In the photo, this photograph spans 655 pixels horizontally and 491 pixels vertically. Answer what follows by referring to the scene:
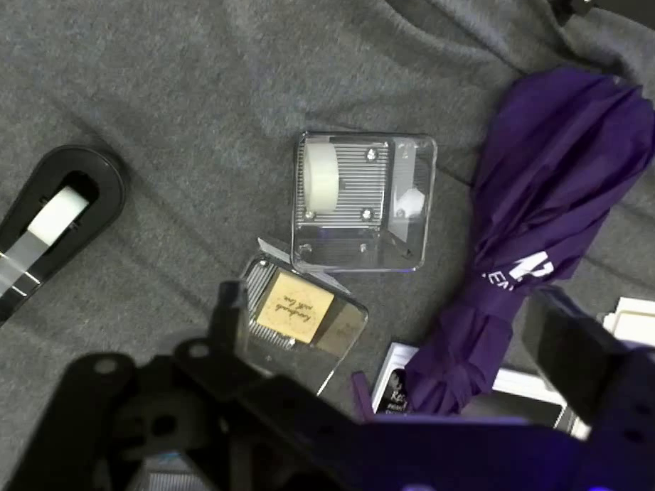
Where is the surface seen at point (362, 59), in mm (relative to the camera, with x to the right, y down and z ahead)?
(27, -146, 410)

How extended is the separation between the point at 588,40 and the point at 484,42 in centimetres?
8.2

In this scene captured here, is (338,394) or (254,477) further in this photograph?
(338,394)

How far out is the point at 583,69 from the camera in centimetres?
43.0

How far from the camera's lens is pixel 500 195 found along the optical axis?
0.393 meters

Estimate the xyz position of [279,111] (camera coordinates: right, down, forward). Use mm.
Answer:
(-39, -107, 414)

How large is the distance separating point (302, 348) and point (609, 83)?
1.027ft

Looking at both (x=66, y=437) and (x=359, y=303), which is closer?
(x=66, y=437)

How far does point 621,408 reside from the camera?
0.311 ft

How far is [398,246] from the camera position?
44.2 centimetres

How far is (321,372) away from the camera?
47.8cm

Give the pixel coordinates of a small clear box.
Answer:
[363,187]

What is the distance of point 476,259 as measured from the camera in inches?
17.37

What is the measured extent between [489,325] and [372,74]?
22.2cm

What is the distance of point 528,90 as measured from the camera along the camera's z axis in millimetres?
400

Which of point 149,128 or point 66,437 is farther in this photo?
point 149,128

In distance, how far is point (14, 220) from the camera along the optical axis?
370 millimetres

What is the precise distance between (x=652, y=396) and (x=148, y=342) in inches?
16.73
